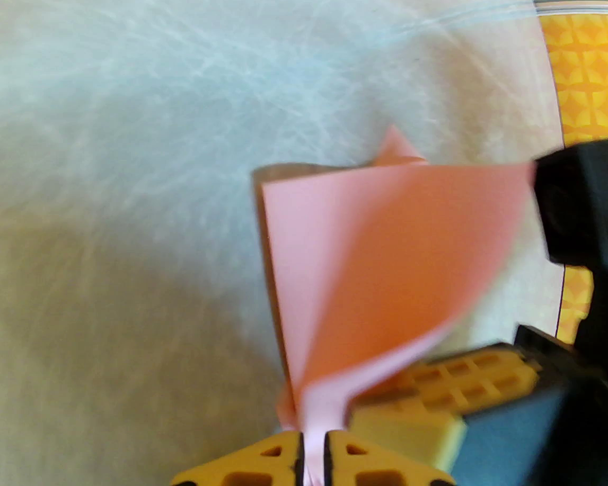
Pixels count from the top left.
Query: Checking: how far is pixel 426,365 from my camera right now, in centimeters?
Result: 12.4 centimeters
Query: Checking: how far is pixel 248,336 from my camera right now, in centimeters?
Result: 8.4 centimeters
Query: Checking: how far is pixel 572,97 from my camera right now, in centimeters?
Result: 40.9 centimeters
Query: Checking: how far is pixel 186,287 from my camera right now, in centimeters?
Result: 7.3 centimeters
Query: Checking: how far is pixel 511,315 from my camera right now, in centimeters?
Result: 22.7 centimeters
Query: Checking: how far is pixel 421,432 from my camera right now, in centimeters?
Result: 8.5 centimeters
